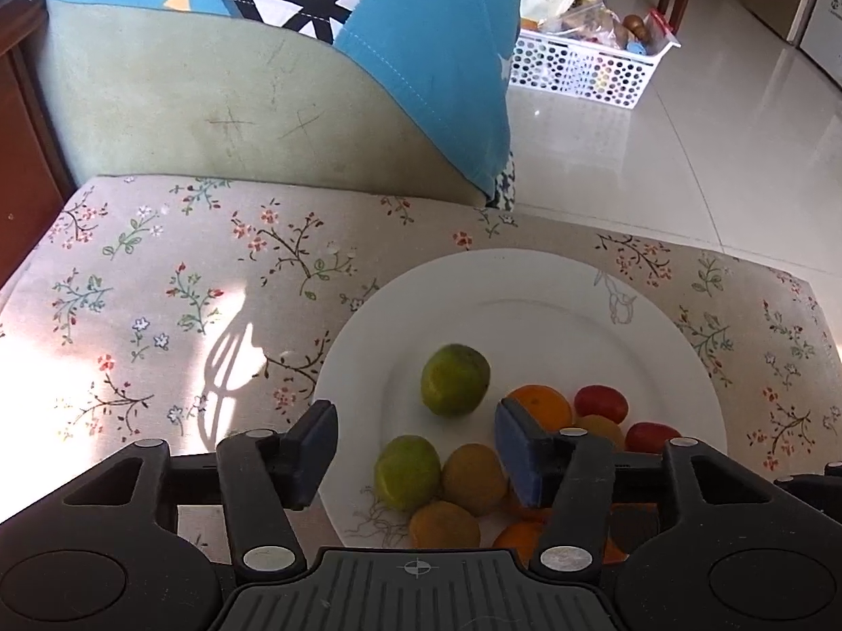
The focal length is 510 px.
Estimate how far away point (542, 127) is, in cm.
106.1
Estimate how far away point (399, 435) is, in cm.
22.3
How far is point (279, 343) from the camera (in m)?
0.25
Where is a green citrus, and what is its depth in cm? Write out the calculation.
Location: (456, 380)
Opposite edges: (442, 416), (466, 345)
Span in the image = sqrt((466 - 442)**2 + (416 - 345)**2) = 75 px
Actual span ~ 3.4 cm
Depth = focal length * actual span / span in the image = 510 * 3.4 / 75 = 23.1 cm
